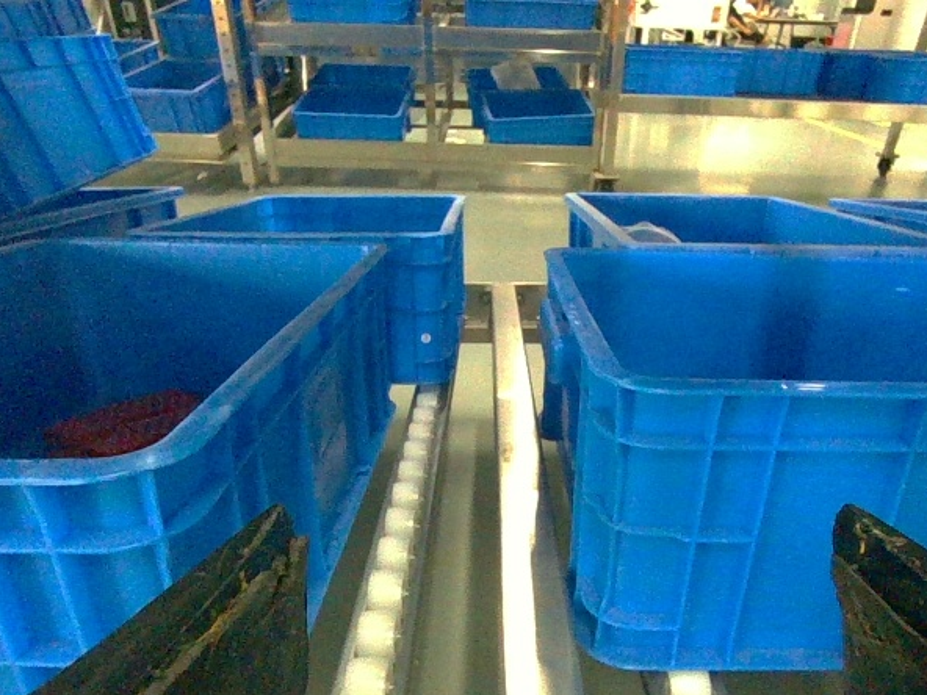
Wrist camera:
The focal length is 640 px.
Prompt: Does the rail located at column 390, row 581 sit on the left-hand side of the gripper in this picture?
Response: Yes.

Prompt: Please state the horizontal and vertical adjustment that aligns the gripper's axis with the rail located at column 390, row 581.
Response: Left by 88 millimetres, down by 244 millimetres.

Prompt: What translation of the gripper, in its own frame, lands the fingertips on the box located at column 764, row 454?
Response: Right by 102 millimetres, down by 96 millimetres, forward by 151 millimetres.

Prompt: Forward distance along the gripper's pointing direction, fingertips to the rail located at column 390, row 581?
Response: 215 millimetres.

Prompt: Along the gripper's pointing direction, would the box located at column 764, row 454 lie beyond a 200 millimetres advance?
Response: No.

